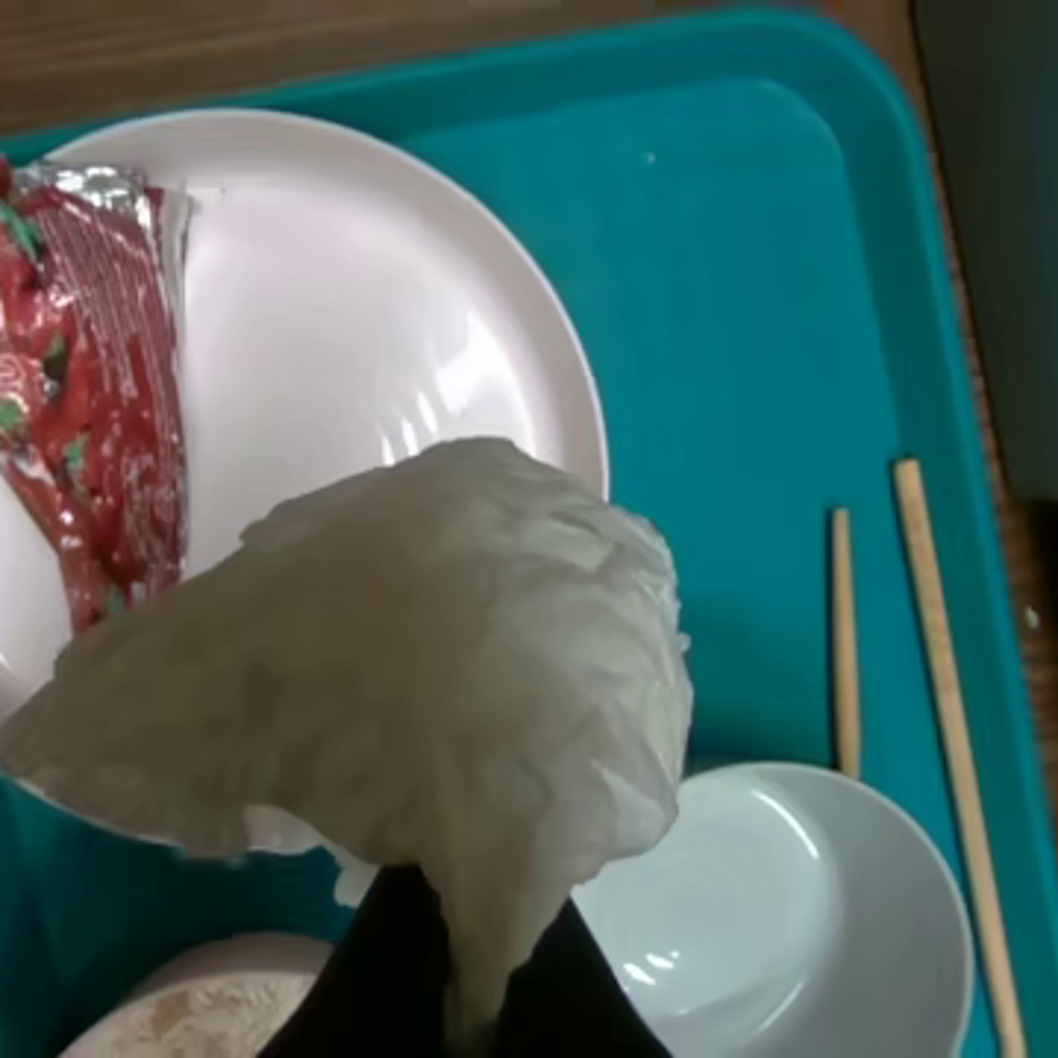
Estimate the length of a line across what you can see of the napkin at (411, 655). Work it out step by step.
Physical span: about 5.1 cm
Edges: (295, 844), (533, 459)
Apparent span = sqrt((533 - 295)^2 + (844 - 459)^2) = 453 px
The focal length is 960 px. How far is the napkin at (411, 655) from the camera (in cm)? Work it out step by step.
Distance = focal length * physical span / apparent span = 960 * 5.1 / 453 = 10.8 cm
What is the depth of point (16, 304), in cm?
21.8
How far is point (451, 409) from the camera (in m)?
0.260
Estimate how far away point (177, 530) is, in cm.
23.9
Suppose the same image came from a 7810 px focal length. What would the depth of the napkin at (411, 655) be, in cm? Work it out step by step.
Distance = focal length * physical span / apparent span = 7810 * 5.1 / 453 = 87.9 cm
